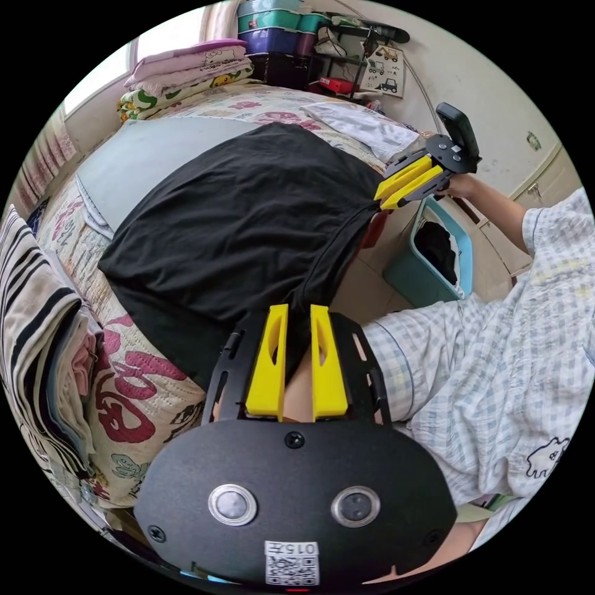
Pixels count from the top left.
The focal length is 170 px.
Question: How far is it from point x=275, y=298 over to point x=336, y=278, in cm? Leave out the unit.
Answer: 9.7

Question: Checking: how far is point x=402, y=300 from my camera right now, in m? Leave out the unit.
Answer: 0.994

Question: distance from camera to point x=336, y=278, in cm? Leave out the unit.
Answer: 25.9

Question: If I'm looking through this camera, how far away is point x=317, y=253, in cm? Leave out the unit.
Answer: 26.2

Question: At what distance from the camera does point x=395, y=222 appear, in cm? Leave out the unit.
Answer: 110.9

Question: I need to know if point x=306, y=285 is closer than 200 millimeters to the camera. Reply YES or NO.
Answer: NO

